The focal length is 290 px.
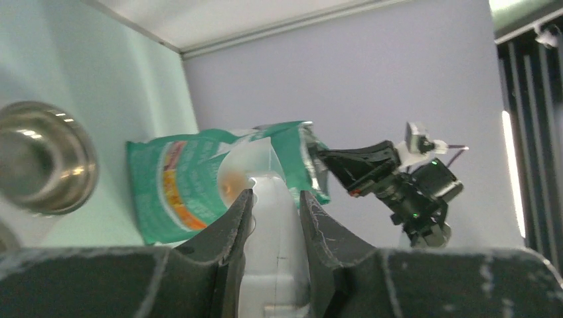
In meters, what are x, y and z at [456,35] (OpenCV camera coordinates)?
(0.523, -0.376, 0.854)

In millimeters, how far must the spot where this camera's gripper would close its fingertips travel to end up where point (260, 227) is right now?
33

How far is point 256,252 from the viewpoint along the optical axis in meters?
0.11

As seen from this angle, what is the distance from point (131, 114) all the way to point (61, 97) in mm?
161

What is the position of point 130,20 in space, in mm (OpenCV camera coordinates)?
(-354, -322, 654)

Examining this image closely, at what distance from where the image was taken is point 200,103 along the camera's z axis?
0.96 meters

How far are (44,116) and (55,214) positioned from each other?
11.8cm

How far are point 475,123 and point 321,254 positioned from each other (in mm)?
1000

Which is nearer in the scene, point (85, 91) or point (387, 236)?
point (85, 91)

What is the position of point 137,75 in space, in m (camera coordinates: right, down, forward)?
(-0.323, -0.186, 0.628)

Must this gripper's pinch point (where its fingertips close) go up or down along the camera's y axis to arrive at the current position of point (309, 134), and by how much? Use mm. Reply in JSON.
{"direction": "up", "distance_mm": 54}

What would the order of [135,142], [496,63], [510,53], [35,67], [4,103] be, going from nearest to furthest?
[4,103], [35,67], [135,142], [496,63], [510,53]

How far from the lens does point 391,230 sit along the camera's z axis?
3.054 feet

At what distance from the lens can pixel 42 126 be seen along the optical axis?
0.34 m

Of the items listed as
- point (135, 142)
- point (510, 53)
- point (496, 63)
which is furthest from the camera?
point (510, 53)

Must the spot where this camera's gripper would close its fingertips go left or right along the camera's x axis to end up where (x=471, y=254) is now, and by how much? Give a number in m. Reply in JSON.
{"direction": "right", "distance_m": 0.025}

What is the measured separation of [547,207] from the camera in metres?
2.27

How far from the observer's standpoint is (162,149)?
47.9 cm

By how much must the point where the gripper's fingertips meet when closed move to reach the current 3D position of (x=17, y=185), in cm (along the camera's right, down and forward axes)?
(-29.7, 1.2, 16.9)

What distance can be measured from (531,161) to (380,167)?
2595 mm

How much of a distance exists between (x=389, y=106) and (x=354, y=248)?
90.2 cm

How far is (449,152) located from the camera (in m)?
0.89

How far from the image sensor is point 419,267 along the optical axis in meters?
0.03

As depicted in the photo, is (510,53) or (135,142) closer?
(135,142)

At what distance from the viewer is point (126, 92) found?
0.57 m

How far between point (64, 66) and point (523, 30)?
2686 millimetres

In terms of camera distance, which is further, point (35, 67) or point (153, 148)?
point (153, 148)
